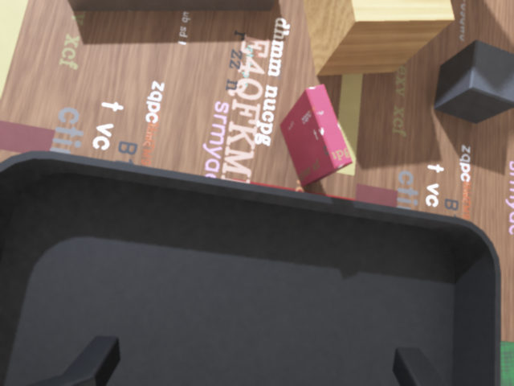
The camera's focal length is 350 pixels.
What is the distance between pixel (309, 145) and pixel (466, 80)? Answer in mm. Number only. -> 109
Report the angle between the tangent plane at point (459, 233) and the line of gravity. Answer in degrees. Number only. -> 0
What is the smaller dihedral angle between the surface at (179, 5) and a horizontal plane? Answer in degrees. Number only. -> 90
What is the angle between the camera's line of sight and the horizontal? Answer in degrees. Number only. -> 76
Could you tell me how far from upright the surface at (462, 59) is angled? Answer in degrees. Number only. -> 0
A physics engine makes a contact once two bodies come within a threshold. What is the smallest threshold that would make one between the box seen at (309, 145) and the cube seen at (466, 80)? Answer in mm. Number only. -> 95
